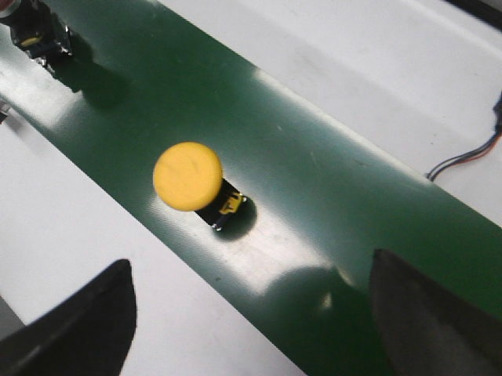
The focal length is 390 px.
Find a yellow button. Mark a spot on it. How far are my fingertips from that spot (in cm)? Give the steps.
Where the fingertips would meet: pixel (258, 284), depth ~ 11.7 cm
Yellow button: pixel (187, 171), depth ~ 16.4 cm
Forward = object depth - fingertip depth = 16.4 - 11.7 = 4.7 cm
Right of the fingertips ~ -2.9 cm
Down from the fingertips ~ -3.5 cm
Total distance = sqrt(forward**2 + right**2 + down**2) = sqrt(4.7**2 + (-2.9)**2 + (-3.5)**2) = 6.5 cm
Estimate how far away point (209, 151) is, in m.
0.166
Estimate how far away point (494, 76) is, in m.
0.339
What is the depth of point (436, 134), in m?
0.333
